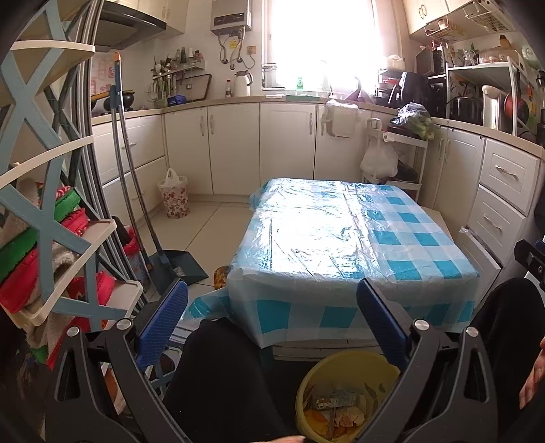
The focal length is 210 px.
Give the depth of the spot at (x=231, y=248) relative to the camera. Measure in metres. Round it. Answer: About 1.11 m.
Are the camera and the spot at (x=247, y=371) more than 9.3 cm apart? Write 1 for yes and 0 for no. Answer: 1
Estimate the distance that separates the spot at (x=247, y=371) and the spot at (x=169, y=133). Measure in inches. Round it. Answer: About 63 in.
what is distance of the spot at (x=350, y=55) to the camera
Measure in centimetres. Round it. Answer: About 135 cm.
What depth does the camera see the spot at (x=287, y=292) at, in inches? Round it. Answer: About 12 in.
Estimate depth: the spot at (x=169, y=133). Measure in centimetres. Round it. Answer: About 135 cm.
